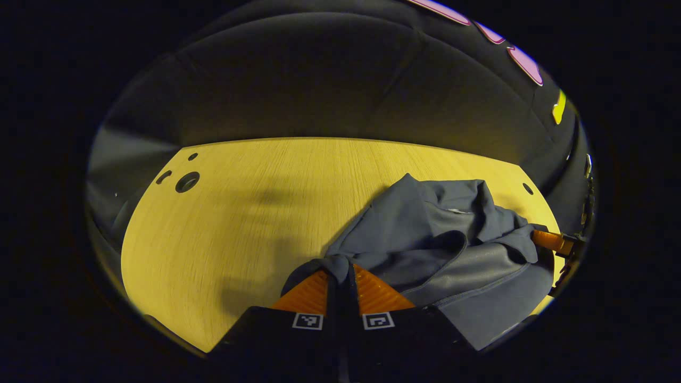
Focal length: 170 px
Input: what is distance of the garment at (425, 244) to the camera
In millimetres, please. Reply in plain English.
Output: The range from the camera to the garment at (425, 244) is 168 millimetres.
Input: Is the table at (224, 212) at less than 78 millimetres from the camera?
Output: no
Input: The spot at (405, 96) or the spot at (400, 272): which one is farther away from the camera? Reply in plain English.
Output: Of the spot at (405, 96) and the spot at (400, 272), the camera is farther from the spot at (405, 96).
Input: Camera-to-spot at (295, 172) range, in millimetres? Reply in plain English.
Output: The distance from the camera to the spot at (295, 172) is 233 millimetres.
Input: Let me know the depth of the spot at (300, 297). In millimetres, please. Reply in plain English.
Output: The distance between the camera and the spot at (300, 297) comes out to 84 millimetres.
